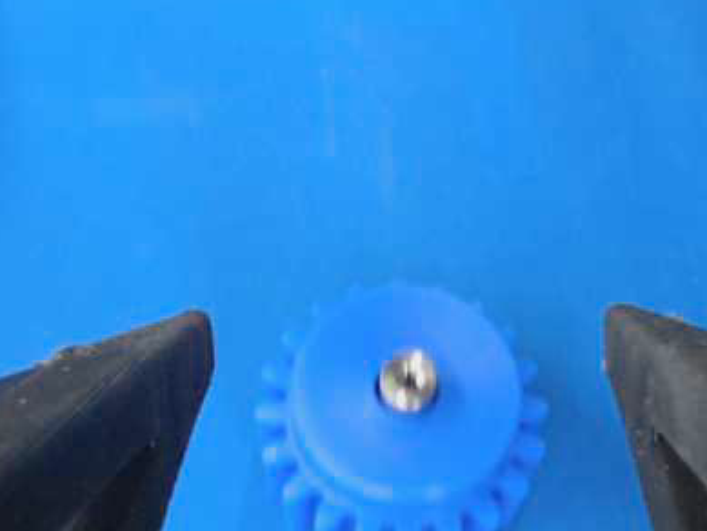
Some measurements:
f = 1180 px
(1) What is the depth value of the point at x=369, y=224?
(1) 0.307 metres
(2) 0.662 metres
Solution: (1)
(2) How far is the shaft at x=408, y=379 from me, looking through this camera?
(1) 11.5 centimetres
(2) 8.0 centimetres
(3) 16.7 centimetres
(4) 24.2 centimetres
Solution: (4)
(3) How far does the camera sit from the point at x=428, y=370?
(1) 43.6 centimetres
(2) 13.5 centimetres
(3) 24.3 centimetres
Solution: (3)
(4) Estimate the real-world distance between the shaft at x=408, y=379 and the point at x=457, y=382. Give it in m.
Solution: 0.011 metres
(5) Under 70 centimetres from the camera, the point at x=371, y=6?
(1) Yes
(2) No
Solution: (1)
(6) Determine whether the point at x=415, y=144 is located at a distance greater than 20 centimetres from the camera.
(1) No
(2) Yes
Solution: (2)
